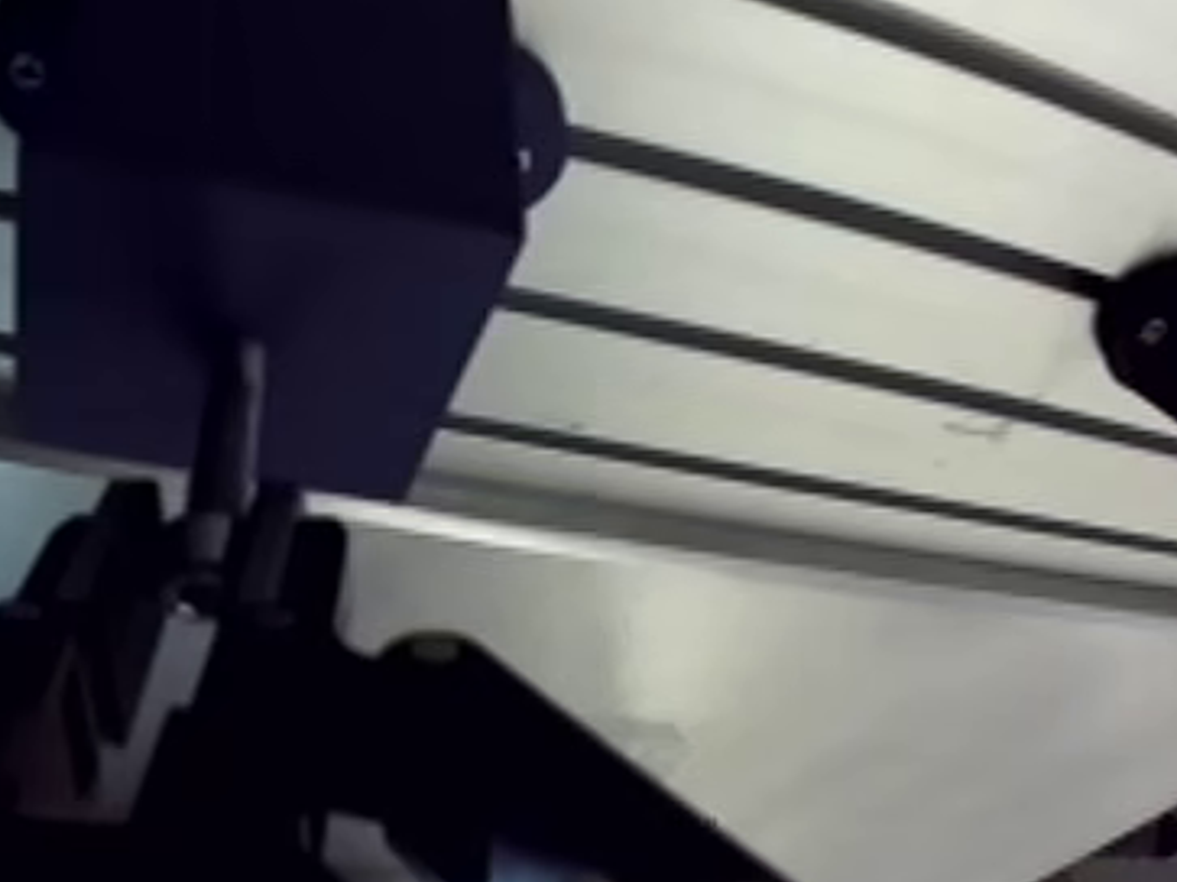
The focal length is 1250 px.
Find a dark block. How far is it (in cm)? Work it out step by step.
Position in the image: (248, 66)
Opposite edges: (21, 161), (521, 236)
Span in pixels = √((521 − 21)² + (236 − 161)²) = 506 px
Actual span ≈ 7.3 cm
Depth = focal length × actual span / span in pixels = 1250 × 7.3 / 506 = 18.0 cm
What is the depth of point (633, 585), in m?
0.378
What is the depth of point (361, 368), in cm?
20.2
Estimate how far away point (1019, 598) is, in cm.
38.9
